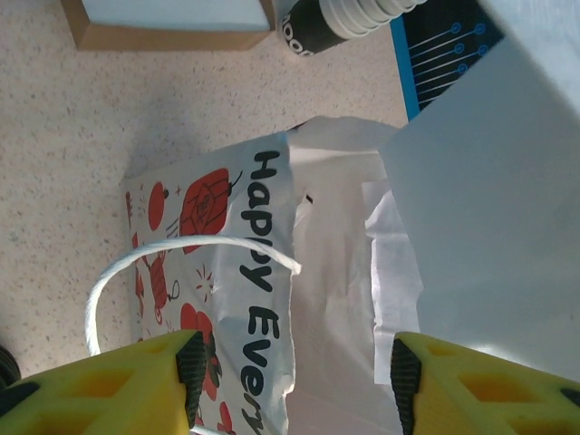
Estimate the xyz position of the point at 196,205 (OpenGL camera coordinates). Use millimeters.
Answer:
(-56, 7, -212)

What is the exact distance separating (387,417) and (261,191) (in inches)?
7.92

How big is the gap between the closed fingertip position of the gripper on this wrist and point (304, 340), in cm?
24.7

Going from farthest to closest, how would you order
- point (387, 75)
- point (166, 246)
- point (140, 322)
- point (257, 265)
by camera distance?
point (387, 75) > point (140, 322) > point (257, 265) > point (166, 246)

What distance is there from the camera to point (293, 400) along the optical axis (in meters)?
0.32

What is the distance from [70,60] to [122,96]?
0.173ft

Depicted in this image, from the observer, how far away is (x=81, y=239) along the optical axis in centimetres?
33.0

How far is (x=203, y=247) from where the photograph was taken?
194mm

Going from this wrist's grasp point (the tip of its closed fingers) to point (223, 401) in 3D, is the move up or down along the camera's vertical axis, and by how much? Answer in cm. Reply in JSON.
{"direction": "down", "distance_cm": 6.7}

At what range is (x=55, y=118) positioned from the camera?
0.32 metres

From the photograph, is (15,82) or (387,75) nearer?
(15,82)

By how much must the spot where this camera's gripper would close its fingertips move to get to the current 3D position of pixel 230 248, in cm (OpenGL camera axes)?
(-3.1, 1.8, -8.6)

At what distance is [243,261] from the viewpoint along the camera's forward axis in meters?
0.17

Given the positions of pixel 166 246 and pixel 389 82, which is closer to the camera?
pixel 166 246

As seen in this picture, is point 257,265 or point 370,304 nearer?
point 257,265

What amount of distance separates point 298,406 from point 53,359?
0.22 m

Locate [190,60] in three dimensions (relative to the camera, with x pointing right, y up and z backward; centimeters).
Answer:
(-11.5, 18.2, -40.7)

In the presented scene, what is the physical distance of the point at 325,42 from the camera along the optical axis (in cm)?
45.4

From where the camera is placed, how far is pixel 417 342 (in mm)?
79

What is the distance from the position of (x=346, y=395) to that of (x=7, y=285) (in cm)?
29.9

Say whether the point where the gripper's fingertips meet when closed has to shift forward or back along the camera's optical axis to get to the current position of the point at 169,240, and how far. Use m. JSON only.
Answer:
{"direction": "forward", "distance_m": 0.032}

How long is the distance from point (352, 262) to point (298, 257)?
0.07 meters

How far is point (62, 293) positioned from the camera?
12.56 inches

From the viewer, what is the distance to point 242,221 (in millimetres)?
175

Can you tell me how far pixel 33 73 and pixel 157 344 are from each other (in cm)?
34.3

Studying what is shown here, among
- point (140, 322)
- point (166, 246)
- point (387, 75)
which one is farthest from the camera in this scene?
point (387, 75)

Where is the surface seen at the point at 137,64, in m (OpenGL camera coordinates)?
(-0.161, 0.160, -0.368)
